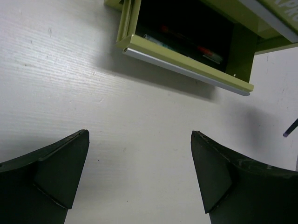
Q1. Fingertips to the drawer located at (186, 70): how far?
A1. 5.3 inches

